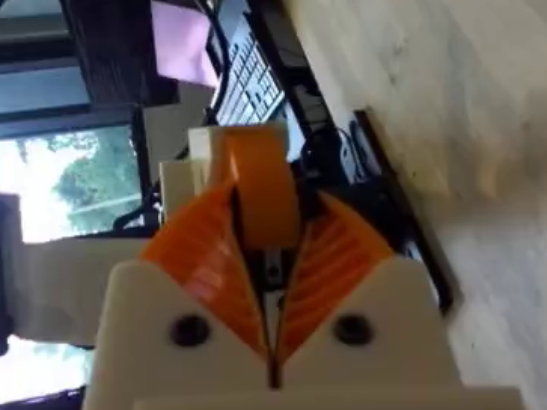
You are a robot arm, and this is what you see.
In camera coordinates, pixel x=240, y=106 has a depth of 82 cm.
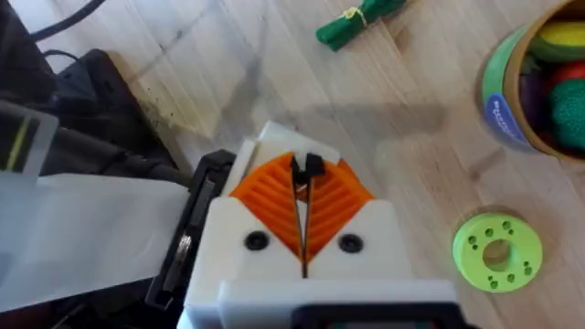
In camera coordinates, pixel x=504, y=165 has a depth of 38 cm.
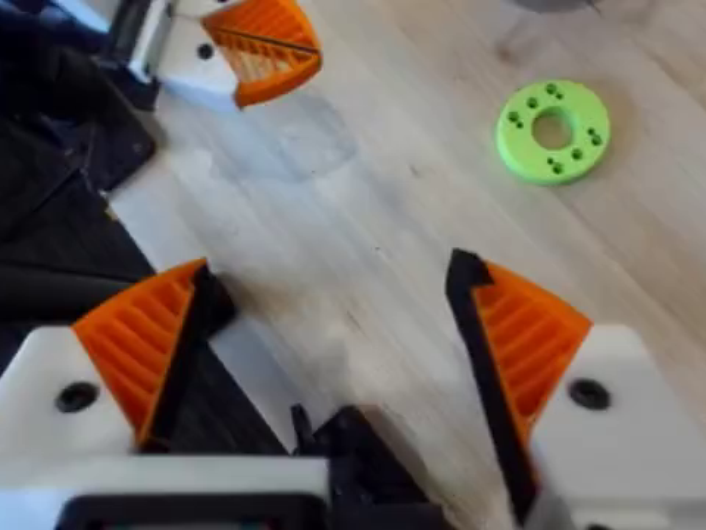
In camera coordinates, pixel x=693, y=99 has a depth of 48 cm.
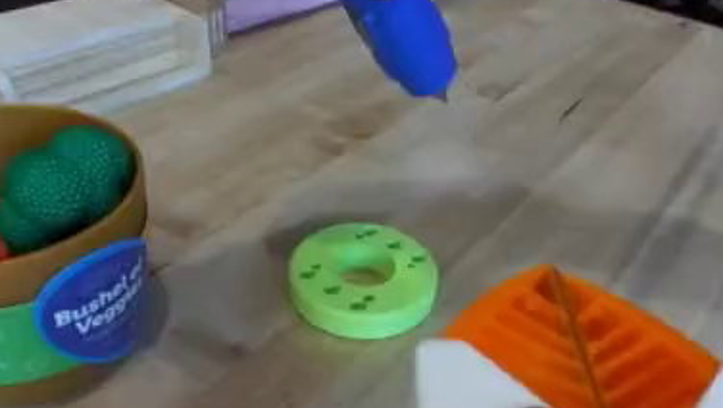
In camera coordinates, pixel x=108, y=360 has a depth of 36 cm.
